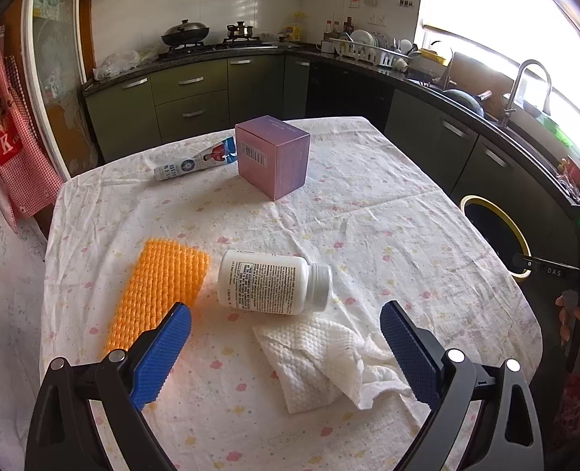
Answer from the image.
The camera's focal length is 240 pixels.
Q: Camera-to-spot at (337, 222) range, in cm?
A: 27.3
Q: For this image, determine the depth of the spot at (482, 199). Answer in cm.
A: 43.9
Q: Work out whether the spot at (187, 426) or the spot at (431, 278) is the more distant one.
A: spot at (431, 278)
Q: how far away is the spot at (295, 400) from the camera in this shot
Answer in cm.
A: 14.3
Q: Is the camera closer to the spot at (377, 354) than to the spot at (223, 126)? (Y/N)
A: Y
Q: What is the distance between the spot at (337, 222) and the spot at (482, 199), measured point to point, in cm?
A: 45.0
